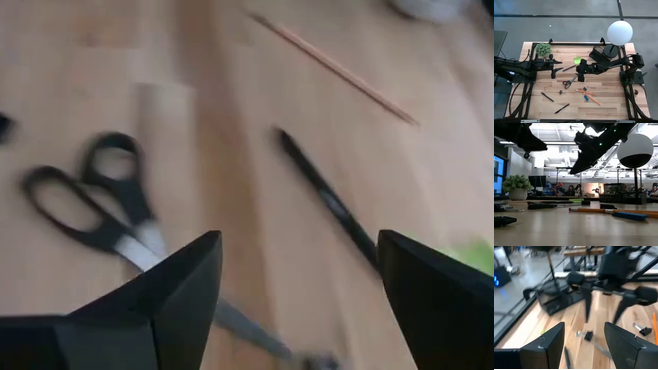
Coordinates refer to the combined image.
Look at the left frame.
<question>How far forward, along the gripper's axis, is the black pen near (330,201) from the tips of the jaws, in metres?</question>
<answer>approximately 0.13 metres</answer>
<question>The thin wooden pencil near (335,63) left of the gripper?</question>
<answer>no</answer>
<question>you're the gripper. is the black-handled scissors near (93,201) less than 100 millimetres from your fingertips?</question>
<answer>no</answer>
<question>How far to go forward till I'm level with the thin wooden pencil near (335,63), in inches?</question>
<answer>approximately 9 inches</answer>
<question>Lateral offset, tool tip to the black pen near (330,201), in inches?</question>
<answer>1 inch right</answer>
